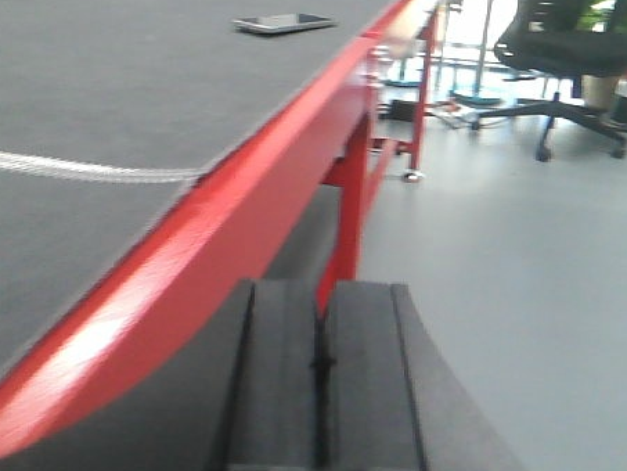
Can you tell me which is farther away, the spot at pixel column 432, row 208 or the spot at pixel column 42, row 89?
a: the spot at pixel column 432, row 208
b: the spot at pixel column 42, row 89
a
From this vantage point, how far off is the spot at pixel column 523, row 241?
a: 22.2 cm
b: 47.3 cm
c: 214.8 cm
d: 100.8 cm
c
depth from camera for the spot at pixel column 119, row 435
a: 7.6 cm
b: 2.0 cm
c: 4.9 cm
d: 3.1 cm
a
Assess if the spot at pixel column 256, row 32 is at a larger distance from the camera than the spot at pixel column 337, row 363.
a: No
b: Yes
b
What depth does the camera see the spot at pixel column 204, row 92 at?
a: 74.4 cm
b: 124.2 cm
a
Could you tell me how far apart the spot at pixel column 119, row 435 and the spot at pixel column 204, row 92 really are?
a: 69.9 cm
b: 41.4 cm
a
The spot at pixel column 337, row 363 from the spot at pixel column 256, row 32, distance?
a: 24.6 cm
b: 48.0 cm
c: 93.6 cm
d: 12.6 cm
c
